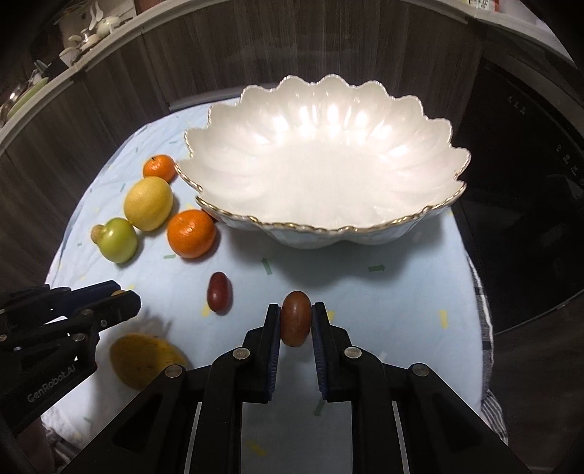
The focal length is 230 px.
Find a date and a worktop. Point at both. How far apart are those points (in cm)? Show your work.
Date: at (219, 292), depth: about 16.4 cm
Worktop: at (401, 291), depth: about 16.4 cm
Gap across the image: about 14.3 cm
Depth gap = 16.4 - 16.4 = 0.0 cm
Distance = sqrt(gap across the image^2 + depth gap^2) = sqrt(14.3^2 + 0.0^2) = 14.3 cm
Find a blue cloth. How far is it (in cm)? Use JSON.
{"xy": [383, 298], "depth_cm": 16.4}
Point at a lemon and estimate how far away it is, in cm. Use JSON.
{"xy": [147, 204], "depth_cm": 18.7}
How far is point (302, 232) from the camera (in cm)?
12.0
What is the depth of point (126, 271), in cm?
19.4
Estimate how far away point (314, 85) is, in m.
0.263
